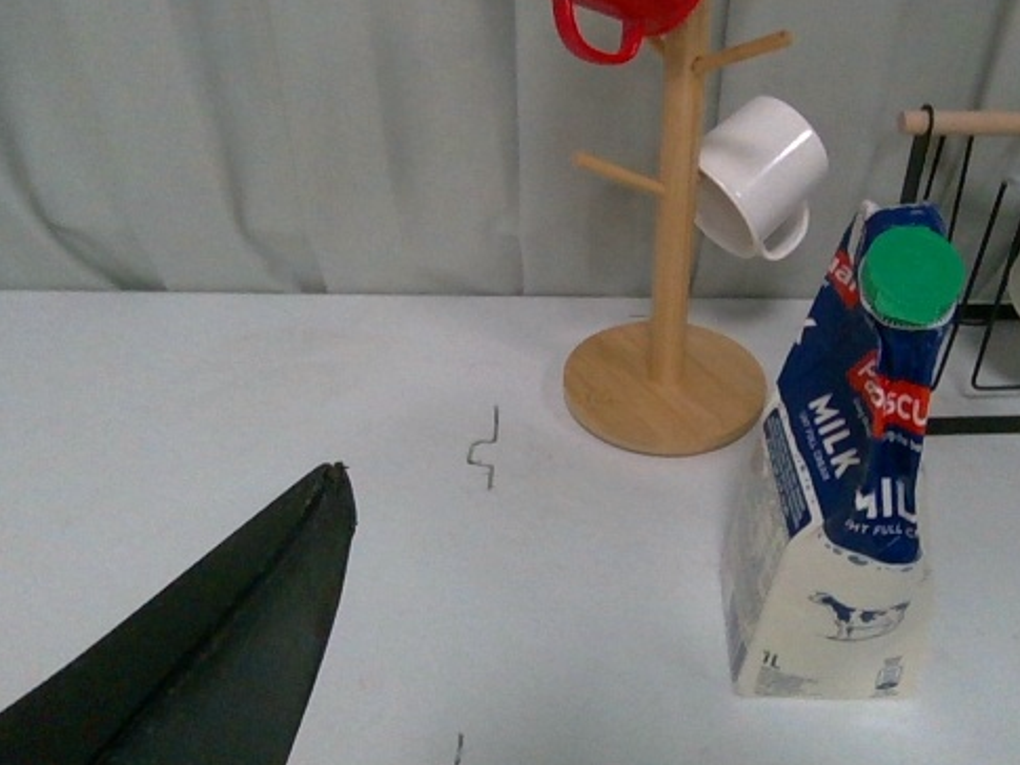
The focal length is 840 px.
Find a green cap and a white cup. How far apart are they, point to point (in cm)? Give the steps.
Green cap: pixel (913, 267), depth ~ 25.9 cm
White cup: pixel (760, 167), depth ~ 45.5 cm
Difference in the image plane ~ 6.2 cm
Depth difference = 45.5 - 25.9 = 19.6 cm
Total distance = sqrt(difference in the image plane**2 + depth difference**2) = sqrt(6.2**2 + 19.6**2) = 20.6 cm
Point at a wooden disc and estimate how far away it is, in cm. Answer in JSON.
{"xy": [695, 415], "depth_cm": 49.4}
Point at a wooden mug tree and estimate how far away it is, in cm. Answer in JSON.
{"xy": [661, 387], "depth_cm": 51.4}
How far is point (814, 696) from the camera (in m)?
0.348
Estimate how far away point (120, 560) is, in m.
0.411
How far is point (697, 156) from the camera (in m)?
0.442
